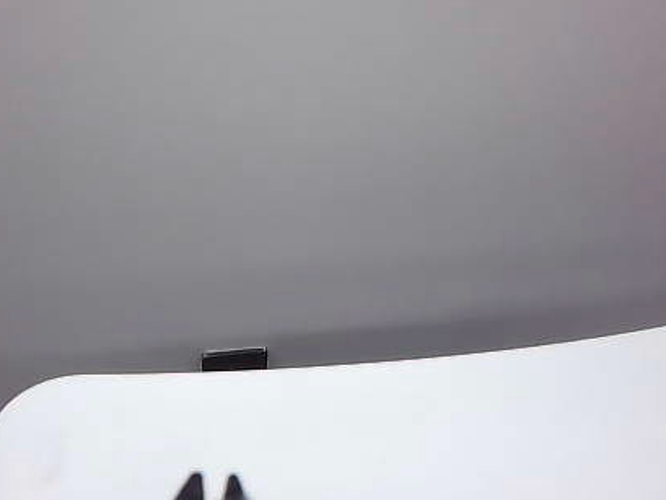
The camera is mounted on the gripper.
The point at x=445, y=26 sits 0.797 metres from the camera.
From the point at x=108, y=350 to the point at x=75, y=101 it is 0.341 metres.
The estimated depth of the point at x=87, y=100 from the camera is 0.750 metres.
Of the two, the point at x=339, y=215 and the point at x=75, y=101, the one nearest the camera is the point at x=75, y=101.
